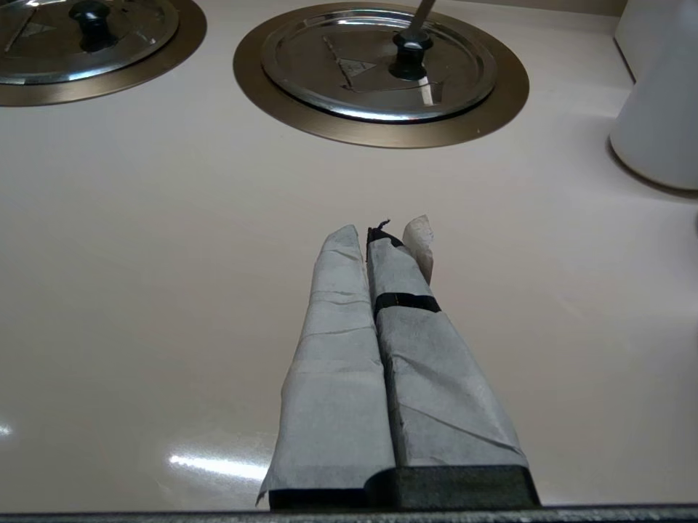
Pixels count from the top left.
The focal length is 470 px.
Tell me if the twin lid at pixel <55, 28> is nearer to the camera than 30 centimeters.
no
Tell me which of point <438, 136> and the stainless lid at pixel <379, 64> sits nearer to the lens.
Point <438, 136> is in front.
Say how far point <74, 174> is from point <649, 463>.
Around 39.4 centimeters.
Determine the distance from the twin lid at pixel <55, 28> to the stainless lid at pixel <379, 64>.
Somewhere around 32.8 centimeters.
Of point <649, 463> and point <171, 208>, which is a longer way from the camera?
Point <171, 208>.
